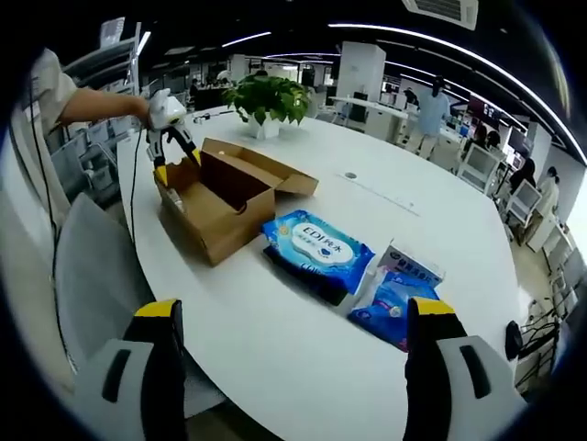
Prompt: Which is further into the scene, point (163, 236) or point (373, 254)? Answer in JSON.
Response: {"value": "point (163, 236)"}

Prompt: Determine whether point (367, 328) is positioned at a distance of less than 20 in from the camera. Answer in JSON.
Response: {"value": true}

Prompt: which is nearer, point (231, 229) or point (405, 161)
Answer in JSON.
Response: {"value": "point (231, 229)"}

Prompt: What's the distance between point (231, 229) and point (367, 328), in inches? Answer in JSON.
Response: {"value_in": 10.3}

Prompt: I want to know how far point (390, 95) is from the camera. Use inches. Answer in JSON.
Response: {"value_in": 158.2}

